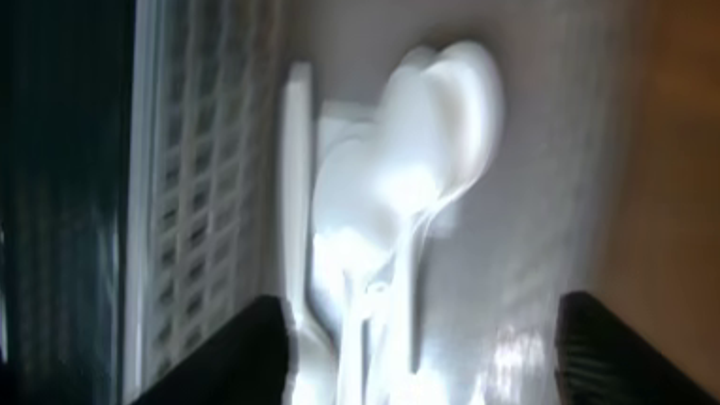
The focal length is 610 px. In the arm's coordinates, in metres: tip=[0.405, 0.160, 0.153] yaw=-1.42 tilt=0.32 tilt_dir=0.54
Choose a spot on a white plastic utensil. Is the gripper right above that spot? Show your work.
White plastic utensil: pixel (313, 383)
Where the gripper would land: (463, 158)
Offset right in the image ≈ -0.065 m
Offset up in the image ≈ -0.105 m
Image right, in the arm's axes = (cos(yaw), sin(yaw)) = (cos(-1.42), sin(-1.42)) = (0.150, -0.989)
Image up, in the arm's axes = (-sin(yaw), cos(yaw)) = (0.989, 0.150)
Move = offset right × image right + offset up × image up = -0.065 × (0.150, -0.989) + (-0.105) × (0.989, 0.150) = (-0.114, 0.049) m
Goal = tip + move = (0.405, 0.160) + (-0.114, 0.049) = (0.291, 0.209) m
Distance to move = √((-0.114)² + 0.049²) = 0.124 m
Lined up (within 0.02 m)? 0.124 ≥ 0.02, so no
